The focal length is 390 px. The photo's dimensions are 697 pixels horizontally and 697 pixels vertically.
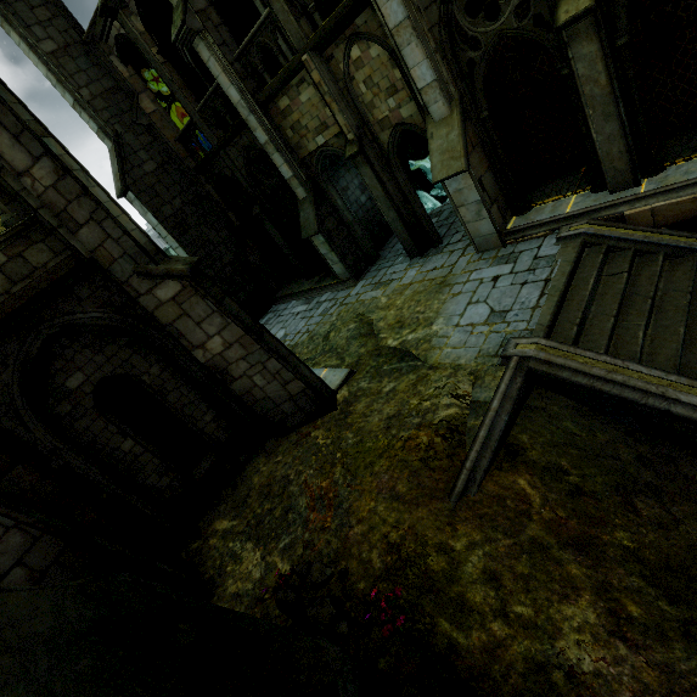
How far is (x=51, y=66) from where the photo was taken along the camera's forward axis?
1365cm

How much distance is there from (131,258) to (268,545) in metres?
5.55

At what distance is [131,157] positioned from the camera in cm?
1524

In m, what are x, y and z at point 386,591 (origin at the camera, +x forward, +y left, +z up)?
(4.93, -0.47, -3.07)

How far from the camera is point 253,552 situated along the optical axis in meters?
6.75

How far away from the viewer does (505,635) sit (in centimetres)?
448

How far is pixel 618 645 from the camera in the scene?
426 cm

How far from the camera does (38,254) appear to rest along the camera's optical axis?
652 centimetres

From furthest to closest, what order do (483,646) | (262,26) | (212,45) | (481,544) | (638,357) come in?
(212,45) > (262,26) > (638,357) > (481,544) > (483,646)

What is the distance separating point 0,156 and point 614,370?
10300 mm

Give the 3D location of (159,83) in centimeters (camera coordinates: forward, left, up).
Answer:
(4400, 2155, 3027)

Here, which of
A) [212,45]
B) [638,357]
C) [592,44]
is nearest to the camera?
[638,357]

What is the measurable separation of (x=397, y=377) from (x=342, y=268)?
7.31 m

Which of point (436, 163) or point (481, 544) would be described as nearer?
point (481, 544)

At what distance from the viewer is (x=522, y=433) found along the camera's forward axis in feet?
21.2

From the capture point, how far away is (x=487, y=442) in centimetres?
621

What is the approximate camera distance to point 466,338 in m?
8.50

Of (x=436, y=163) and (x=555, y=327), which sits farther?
(x=436, y=163)

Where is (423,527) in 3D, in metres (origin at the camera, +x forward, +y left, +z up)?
(5.36, -1.03, -2.45)

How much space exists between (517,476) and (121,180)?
1676cm

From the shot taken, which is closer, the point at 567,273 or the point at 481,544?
the point at 481,544

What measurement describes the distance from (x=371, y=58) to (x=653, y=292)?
27.7ft

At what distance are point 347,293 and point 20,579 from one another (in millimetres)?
11619
